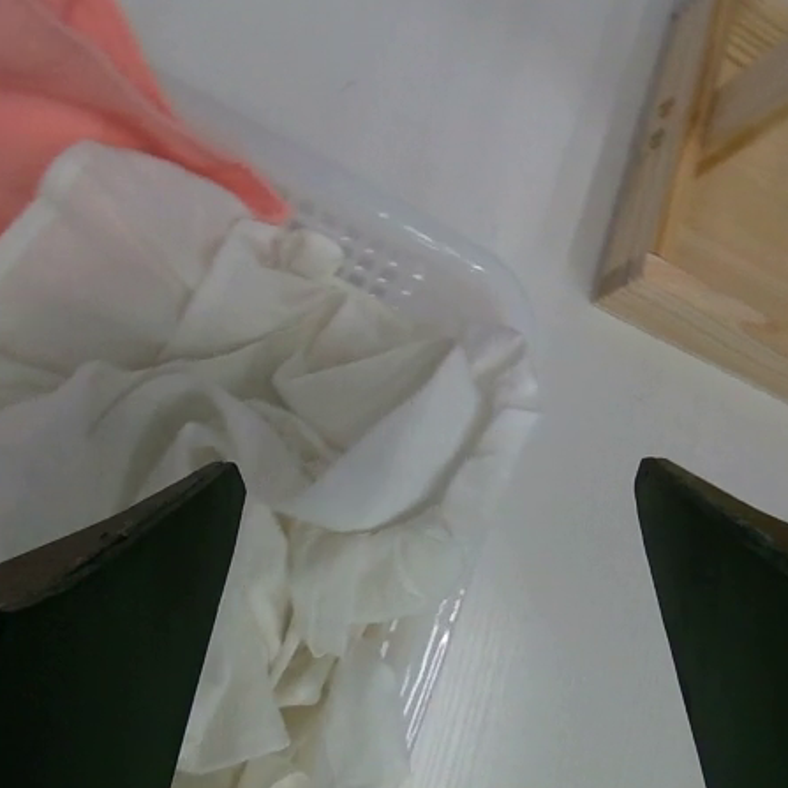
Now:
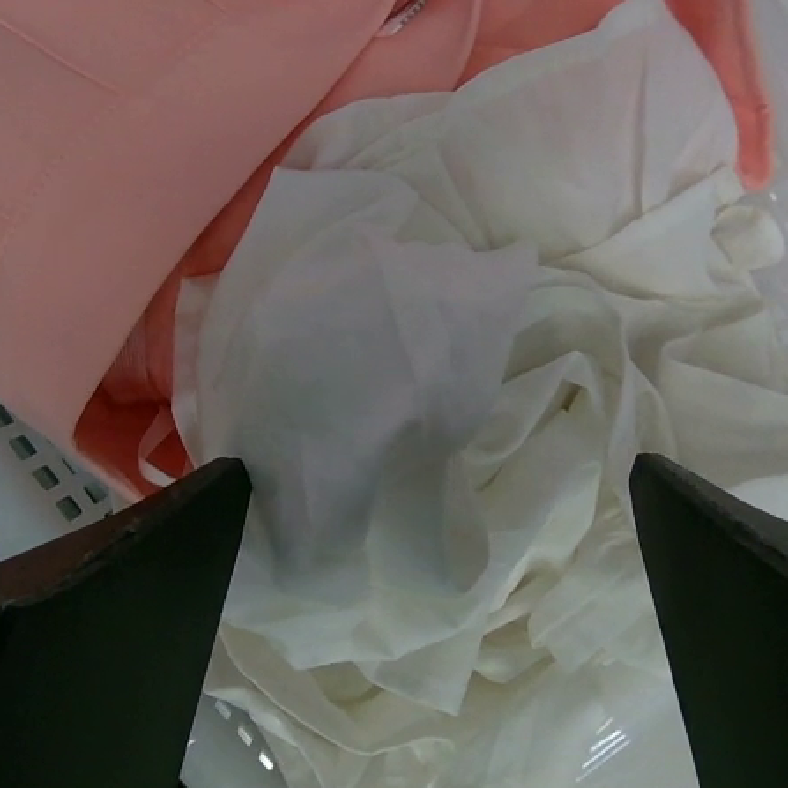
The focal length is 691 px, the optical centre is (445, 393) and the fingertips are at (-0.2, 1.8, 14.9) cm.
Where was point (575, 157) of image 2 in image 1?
[105, 284]
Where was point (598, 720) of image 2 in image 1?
[391, 676]
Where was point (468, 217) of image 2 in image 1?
[42, 374]
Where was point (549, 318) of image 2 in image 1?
[157, 409]
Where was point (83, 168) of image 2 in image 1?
out of view
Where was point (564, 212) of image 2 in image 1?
[128, 325]
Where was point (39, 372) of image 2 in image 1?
out of view
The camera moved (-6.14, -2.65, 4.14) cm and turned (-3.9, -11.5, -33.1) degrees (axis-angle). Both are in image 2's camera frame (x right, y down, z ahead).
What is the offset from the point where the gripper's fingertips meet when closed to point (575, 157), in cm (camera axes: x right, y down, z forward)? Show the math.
Match in image 1: (105, 284)
Lens distortion: small
With the camera's turn undone = (105, 284) rotated by (3.9, 11.5, 33.1) degrees = (371, 122)
Parallax in x = 371 - 575 = -204 px
Pixels from centre = 371 - 445 = -74 px
Depth = (focal length * move right - pixels from centre * move ahead) / parallax = (691 * (-6.14) - (-74) * 4.14) / (-204) = (-4242.74 - (-306.36)) / (-204) = -3936.38 / (-204) = 19.3 cm
Right of the camera = (x - centre x) * depth / focal length = (575 - 445) * 19.3 / 691 = 3.6 cm
Down from the camera = (y - centre y) * depth / focal length = (157 - 393) * 19.3 / 691 = -6.6 cm
Offset = (right, down, depth) - fingertips = (3.6, -6.6, 19.3) - (-0.2, 1.8, 14.9) = (3.8, -8.4, 4.4) cm
Would closing now pinch that exact spot? no
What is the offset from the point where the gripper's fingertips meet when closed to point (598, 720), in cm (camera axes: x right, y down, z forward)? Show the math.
Match in image 1: (391, 676)
Lens distortion: small
With the camera's turn undone = (391, 676) rotated by (3.9, 11.5, 33.1) degrees = (395, 587)
Parallax in x = 395 - 598 = -203 px
Pixels from centre = 395 - 445 = -50 px
Depth = (focal length * move right - pixels from centre * move ahead) / parallax = (691 * (-6.14) - (-50) * 4.14) / (-203) = (-4242.74 - (-207)) / (-203) = -4035.74 / (-203) = 19.9 cm
Right of the camera = (x - centre x) * depth / focal length = (598 - 445) * 19.9 / 691 = 4.4 cm
Down from the camera = (y - centre y) * depth / focal length = (720 - 393) * 19.9 / 691 = 9.4 cm
Offset = (right, down, depth) - fingertips = (4.4, 9.4, 19.9) - (-0.2, 1.8, 14.9) = (4.6, 7.6, 5.0) cm
Would closing now pinch that exact spot? no
